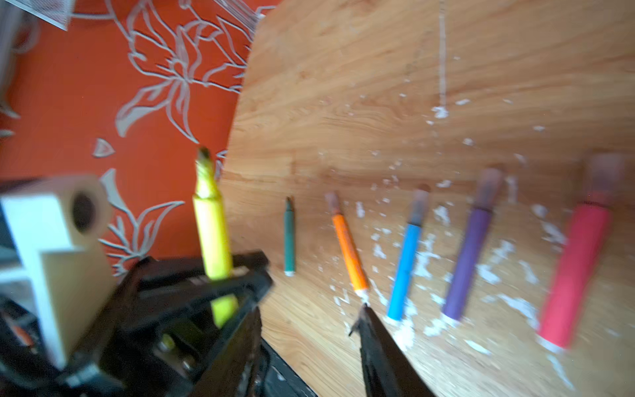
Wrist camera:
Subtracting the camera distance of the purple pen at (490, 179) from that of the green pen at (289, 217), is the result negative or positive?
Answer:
positive
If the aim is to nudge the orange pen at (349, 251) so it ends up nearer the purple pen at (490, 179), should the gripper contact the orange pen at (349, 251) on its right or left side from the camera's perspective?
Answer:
left
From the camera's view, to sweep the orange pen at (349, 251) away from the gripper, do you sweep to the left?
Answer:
no
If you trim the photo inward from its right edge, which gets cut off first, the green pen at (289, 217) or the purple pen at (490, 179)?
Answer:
the purple pen
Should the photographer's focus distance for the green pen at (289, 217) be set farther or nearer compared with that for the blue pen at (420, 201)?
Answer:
farther
